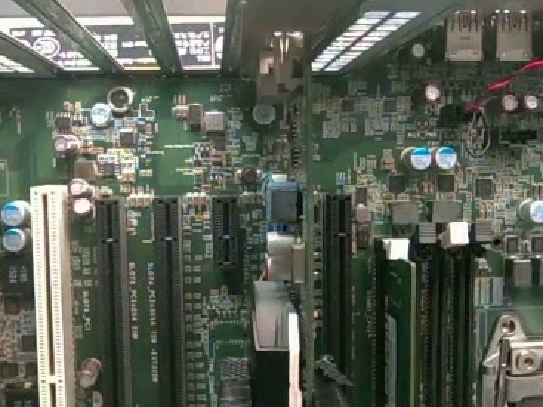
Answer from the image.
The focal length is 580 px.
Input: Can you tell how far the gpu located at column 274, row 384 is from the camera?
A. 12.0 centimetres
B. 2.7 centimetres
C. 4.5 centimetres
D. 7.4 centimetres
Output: A.
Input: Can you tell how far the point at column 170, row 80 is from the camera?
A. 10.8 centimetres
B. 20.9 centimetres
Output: B.
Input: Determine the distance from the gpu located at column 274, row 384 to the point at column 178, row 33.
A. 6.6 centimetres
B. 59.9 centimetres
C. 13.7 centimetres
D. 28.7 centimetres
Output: C.
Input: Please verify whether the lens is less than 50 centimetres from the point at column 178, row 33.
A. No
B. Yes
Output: B.
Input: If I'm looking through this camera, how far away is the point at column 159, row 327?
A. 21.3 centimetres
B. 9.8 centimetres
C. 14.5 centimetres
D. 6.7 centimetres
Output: A.
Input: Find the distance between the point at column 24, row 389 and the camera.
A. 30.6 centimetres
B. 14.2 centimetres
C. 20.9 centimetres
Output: C.
